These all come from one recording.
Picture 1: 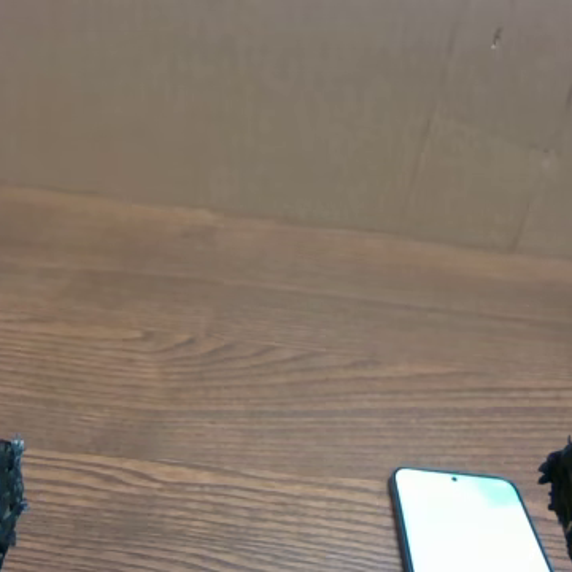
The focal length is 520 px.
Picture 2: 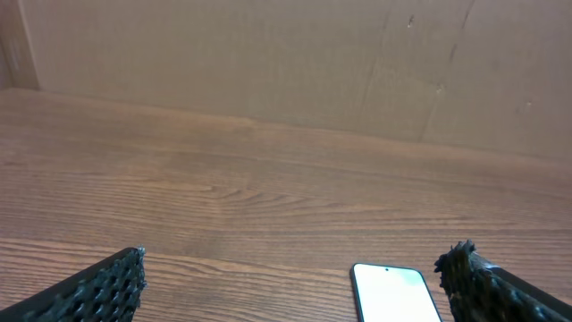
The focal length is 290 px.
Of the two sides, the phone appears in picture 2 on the right.
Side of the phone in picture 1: right.
